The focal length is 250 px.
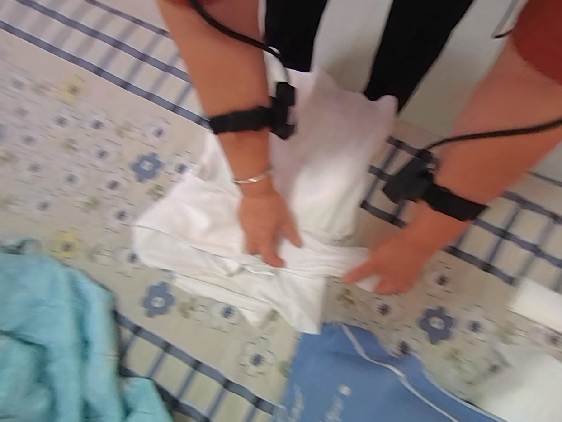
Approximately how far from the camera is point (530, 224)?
1.435ft

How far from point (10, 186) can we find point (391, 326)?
28.39 inches

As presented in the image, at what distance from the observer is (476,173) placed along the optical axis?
0.891 ft

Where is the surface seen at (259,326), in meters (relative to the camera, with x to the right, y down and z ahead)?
(-0.036, 0.193, 0.425)

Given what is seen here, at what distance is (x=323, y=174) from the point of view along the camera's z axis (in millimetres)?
454

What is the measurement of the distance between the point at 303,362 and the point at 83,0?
0.834 m

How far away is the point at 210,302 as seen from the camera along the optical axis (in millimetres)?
440

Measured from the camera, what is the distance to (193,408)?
16.14 inches

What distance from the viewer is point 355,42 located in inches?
42.52

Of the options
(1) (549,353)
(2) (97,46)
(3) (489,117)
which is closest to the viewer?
(3) (489,117)

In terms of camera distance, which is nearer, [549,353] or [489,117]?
[489,117]

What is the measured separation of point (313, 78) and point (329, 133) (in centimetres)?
11.8

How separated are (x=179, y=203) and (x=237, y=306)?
20.3cm

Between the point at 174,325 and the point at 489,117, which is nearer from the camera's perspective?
the point at 489,117

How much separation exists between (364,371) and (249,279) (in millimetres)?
225

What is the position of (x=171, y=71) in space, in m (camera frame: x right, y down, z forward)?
(-0.222, -0.281, 0.512)

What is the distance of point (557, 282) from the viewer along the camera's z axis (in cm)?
42.8

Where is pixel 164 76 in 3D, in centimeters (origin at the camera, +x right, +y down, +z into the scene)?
(-23.5, -27.1, 51.3)

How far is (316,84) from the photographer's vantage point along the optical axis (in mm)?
486

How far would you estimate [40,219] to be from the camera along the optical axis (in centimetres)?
46.1

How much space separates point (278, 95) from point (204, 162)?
0.198 metres

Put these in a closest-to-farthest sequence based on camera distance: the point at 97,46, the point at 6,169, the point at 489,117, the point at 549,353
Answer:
the point at 489,117, the point at 549,353, the point at 6,169, the point at 97,46
